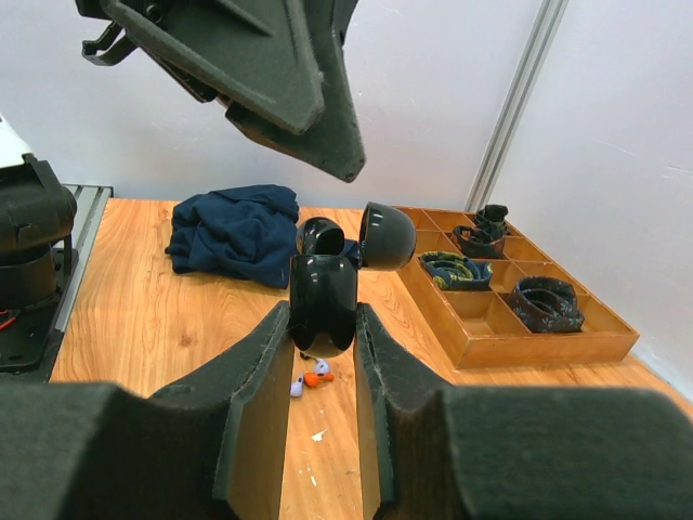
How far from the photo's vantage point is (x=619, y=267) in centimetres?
64.0

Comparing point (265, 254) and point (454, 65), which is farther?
point (454, 65)

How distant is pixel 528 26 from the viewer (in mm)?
773

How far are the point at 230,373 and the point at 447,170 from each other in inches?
33.91

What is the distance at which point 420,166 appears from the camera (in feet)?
2.818

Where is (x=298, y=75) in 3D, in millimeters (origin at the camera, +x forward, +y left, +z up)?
(133, 14, 57)

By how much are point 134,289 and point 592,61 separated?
2.531 feet

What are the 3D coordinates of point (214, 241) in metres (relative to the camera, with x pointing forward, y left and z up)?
(0.544, 0.166, 0.021)

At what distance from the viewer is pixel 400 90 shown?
2.506 feet

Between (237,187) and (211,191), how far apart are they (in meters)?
0.066

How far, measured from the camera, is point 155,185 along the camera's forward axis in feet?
2.369

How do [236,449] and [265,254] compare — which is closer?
[236,449]

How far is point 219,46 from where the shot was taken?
0.142 meters

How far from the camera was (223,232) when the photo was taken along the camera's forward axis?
540mm

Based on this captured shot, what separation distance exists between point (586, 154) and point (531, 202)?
0.137 metres

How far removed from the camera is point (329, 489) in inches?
13.32

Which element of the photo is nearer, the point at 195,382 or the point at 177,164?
the point at 195,382

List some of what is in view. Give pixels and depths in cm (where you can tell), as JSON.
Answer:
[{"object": "orange bud", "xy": [315, 378], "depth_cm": 42.6}, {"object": "pale bud", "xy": [295, 387]}]
